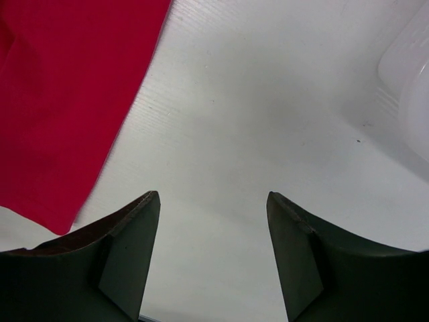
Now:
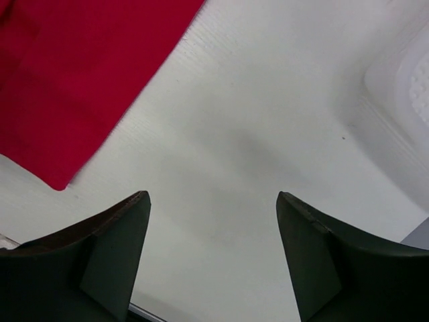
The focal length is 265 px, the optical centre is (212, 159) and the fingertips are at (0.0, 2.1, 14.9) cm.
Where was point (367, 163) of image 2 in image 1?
[392, 164]
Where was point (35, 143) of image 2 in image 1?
[28, 193]
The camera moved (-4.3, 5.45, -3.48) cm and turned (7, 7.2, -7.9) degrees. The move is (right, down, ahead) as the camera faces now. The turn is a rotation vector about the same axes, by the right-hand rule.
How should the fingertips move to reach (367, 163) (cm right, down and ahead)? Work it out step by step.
In image 1: (392, 164)
Lens distortion: small
Corrected for the turn = (392, 164) rotated by (-7, -7.2, 7.9) degrees = (345, 216)
Disparity in y = 216 - 163 = 53 px
Pixels from centre = 216 - 159 = 57 px
Depth = (focal length × move down - pixels from centre × move ahead) / disparity = (265 × 5.45 - 57 × (-3.48)) / 53 = (1444.25 - (-198.36)) / 53 = 1642.61 / 53 = 31.0 cm
Right of the camera ≈ 18.4 cm
Down from the camera ≈ 0.4 cm
From the fingertips = (right, down, depth) - fingertips = (18.4, 0.4, 31.0) - (0.0, 2.1, 14.9) = (18.4, -1.7, 16.1) cm
Would the fingertips close on that exact spot? no
